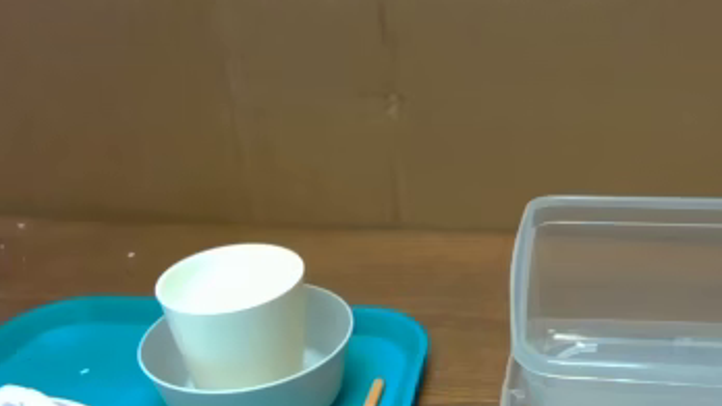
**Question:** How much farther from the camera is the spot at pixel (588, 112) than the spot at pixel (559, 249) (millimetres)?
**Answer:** 145 mm

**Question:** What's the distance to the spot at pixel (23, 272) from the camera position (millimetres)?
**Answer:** 635 mm

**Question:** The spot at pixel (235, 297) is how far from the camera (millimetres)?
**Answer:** 356 mm

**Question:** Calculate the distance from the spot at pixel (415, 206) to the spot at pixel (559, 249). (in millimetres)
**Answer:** 239 mm

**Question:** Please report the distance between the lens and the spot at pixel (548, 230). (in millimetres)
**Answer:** 409 mm

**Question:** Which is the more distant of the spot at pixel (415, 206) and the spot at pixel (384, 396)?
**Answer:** the spot at pixel (415, 206)

